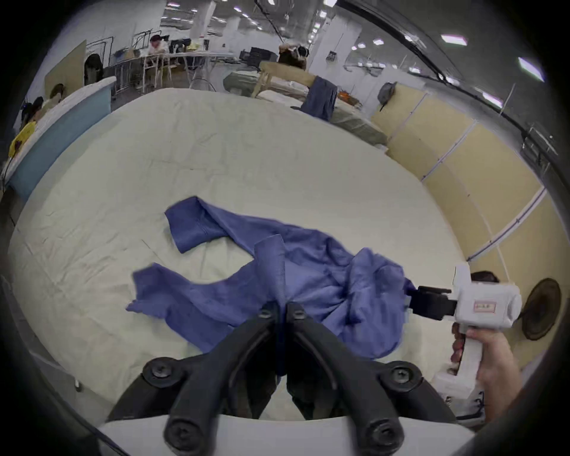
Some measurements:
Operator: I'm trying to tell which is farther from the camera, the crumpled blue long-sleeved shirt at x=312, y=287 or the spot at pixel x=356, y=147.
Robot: the spot at pixel x=356, y=147
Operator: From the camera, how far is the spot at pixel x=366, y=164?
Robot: approx. 64.9cm
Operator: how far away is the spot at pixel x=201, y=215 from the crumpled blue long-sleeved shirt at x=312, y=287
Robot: approx. 21.0cm
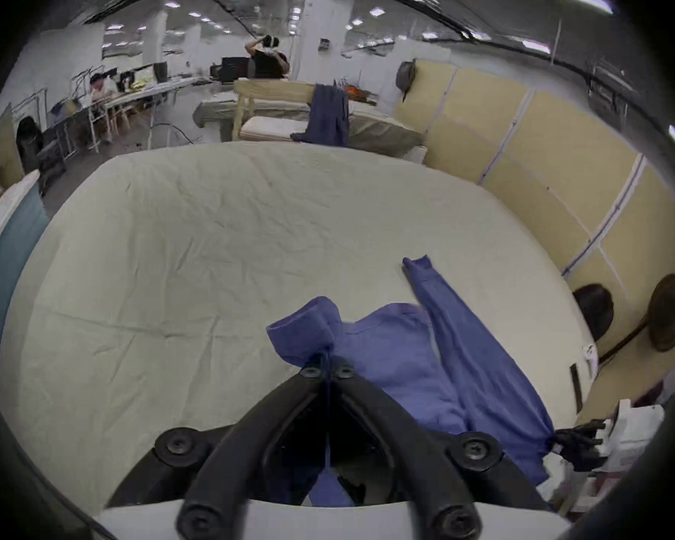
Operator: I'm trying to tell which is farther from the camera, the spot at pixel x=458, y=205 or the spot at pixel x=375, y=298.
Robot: the spot at pixel x=458, y=205
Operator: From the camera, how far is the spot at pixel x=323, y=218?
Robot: approx. 44.0cm
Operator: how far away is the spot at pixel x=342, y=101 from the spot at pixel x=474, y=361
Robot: approx. 103.1cm
